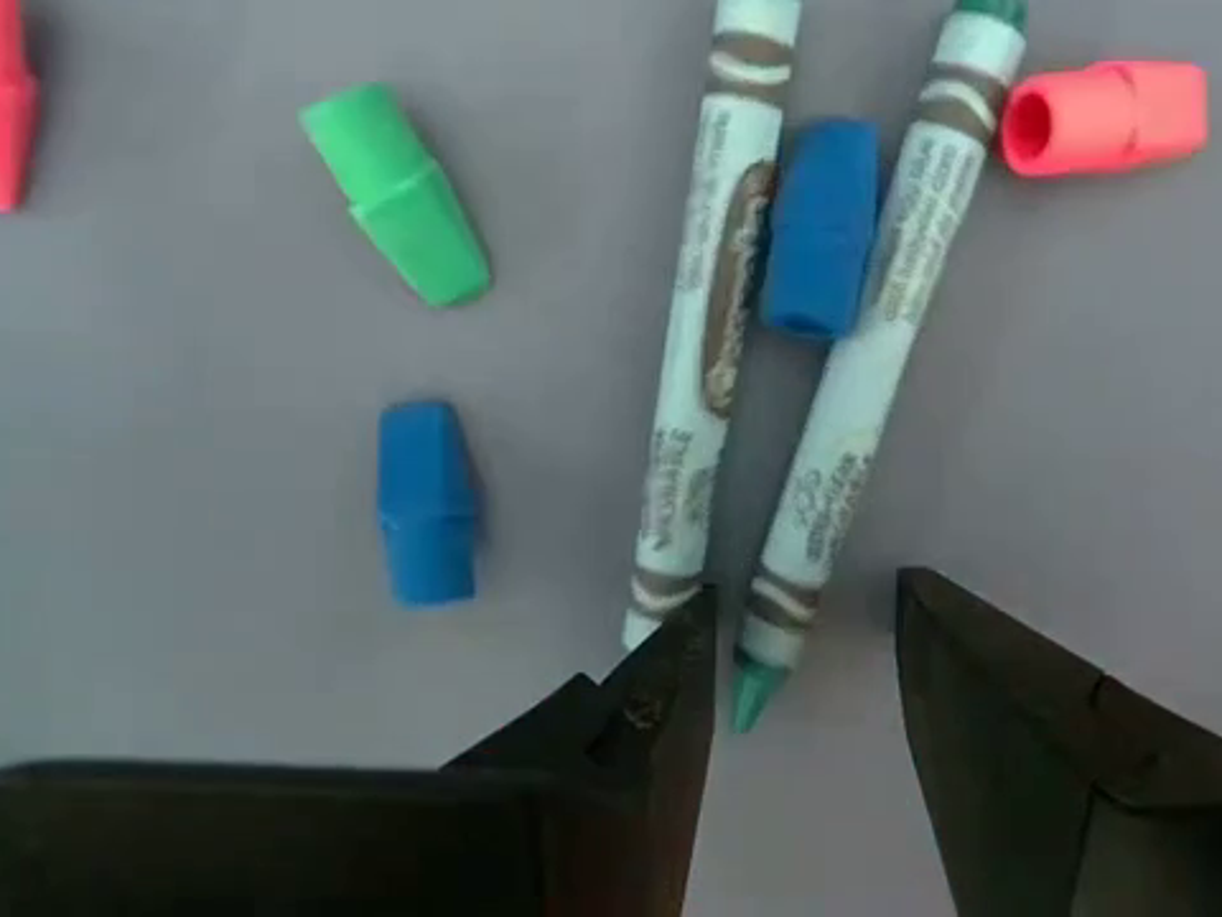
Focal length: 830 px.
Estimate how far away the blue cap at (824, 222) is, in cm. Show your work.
Physical size: about 2.3 cm
Opposite edges: (802, 334), (845, 119)
Size in pixels = sqrt((845 - 802)^2 + (334 - 119)^2) = 219 px
Depth = focal length * physical size / size in pixels = 830 * 2.3 / 219 = 8.7 cm
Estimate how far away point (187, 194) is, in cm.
9.5
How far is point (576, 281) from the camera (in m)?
0.099
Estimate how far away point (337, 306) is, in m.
0.099
